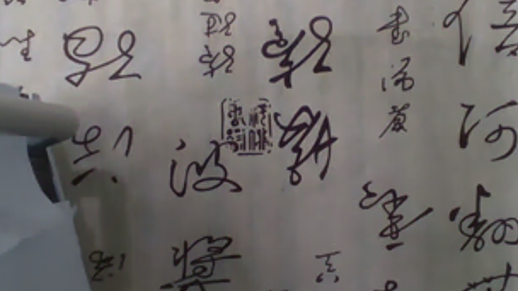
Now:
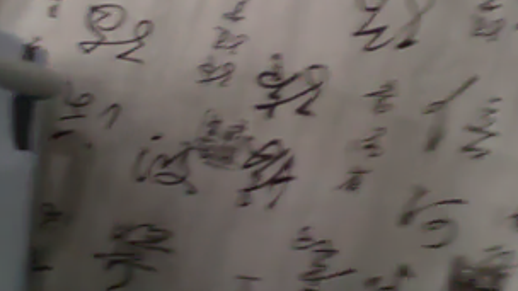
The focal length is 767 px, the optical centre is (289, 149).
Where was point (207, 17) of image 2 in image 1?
[187, 7]
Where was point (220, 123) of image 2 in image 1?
[240, 109]
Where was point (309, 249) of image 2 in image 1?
[378, 204]
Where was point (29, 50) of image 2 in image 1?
[23, 97]
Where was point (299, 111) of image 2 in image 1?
[316, 70]
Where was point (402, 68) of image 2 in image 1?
out of view
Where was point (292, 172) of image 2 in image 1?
[332, 134]
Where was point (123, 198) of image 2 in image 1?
[168, 221]
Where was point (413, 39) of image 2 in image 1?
out of view
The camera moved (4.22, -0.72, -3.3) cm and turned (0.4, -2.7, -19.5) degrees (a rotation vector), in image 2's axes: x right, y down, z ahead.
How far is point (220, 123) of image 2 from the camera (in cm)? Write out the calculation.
In image 1: (240, 109)
Lens distortion: small
With the camera's turn undone = (240, 109) rotated by (-0.4, 2.7, 19.5) degrees = (291, 106)
Parallax in x = 291 - 220 = 71 px
Pixels from centre = 291 - 289 = 2 px
Depth = (focal length × move right - pixels from centre × move ahead) / parallax = (767 × 4.22 - 2 × (-3.3)) / 71 = (3236.74 - (-6.6)) / 71 = 3243.34 / 71 = 45.7 cm
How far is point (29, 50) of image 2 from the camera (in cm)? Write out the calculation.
In image 1: (23, 97)
Lens distortion: small
With the camera's turn undone = (23, 97) rotated by (-0.4, 2.7, 19.5) degrees = (93, 25)
Parallax in x = 93 - 29 = 64 px
Pixels from centre = 93 - 289 = -196 px
Depth = (focal length × move right - pixels from centre × move ahead) / parallax = (767 × 4.22 - (-196) × (-3.3)) / 64 = (3236.74 - 646.8) / 64 = 2589.94 / 64 = 40.5 cm
